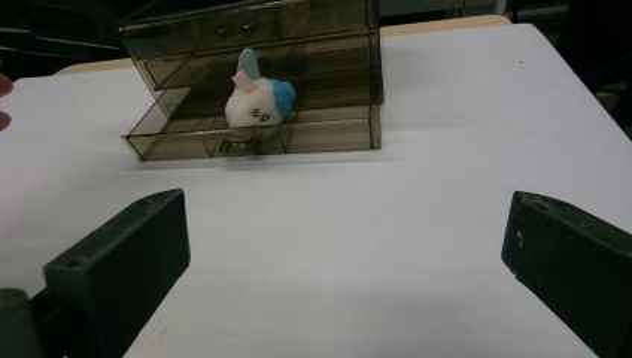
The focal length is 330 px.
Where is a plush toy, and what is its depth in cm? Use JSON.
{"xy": [261, 97], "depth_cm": 25.2}
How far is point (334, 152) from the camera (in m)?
0.270
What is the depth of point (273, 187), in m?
0.251
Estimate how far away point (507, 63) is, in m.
0.331
